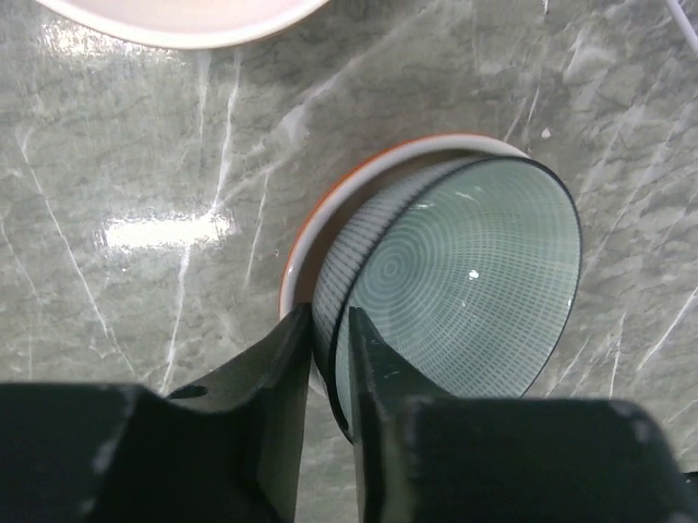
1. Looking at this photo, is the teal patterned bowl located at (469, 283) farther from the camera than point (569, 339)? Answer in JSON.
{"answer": false}
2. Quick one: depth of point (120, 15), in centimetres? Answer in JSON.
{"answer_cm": 9.8}
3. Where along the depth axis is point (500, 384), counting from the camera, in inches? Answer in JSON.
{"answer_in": 7.0}
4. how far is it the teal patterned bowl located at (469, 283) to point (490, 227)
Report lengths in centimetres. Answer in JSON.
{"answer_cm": 2.8}
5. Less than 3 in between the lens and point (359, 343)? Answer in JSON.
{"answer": false}
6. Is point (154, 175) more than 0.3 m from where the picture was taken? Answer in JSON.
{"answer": false}
